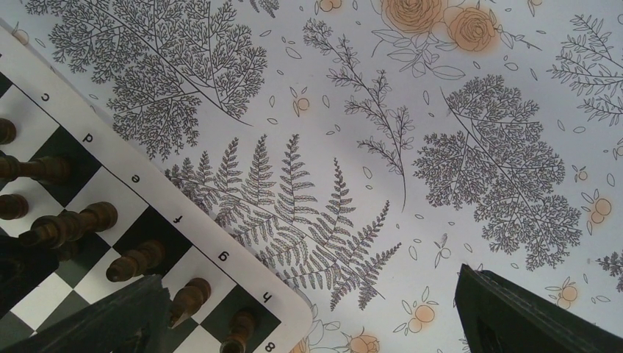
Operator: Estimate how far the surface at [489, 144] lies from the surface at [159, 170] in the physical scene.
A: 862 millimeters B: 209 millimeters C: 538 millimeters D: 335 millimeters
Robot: B
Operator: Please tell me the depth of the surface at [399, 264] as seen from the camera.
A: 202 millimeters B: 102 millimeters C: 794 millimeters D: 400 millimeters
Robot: A
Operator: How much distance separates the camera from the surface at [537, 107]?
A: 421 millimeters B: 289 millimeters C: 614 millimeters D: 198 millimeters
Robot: D
